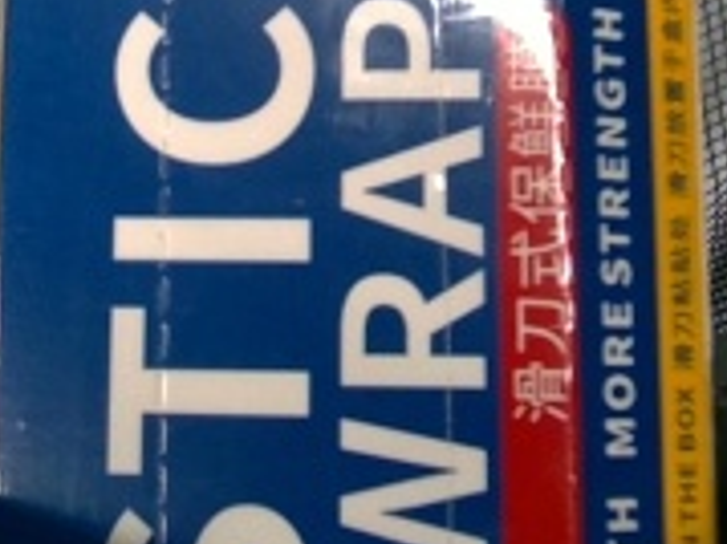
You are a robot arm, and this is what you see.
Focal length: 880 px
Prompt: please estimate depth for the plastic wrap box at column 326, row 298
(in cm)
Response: 7.1 cm.

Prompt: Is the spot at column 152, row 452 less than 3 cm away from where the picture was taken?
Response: No.

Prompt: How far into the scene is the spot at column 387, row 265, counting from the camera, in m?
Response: 0.072 m.

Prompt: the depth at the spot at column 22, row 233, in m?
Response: 0.069 m.

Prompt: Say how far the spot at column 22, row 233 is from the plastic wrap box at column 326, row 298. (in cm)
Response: 2.5 cm.

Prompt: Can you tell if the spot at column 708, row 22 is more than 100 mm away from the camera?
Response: Yes.

